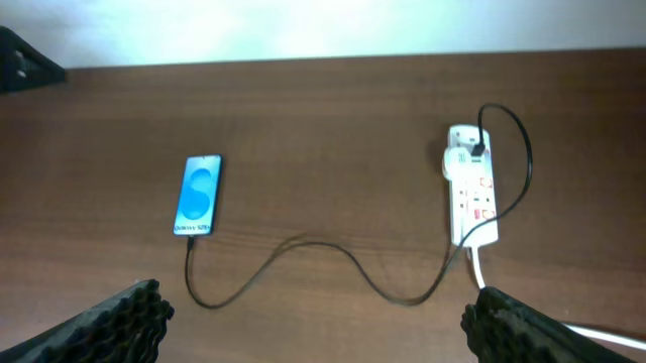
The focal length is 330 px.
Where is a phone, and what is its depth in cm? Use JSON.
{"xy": [198, 196], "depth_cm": 60.7}
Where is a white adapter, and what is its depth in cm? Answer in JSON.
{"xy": [467, 170], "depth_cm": 50.6}
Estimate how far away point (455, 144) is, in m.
0.56
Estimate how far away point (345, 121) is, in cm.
64.0
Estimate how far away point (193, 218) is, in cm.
59.1
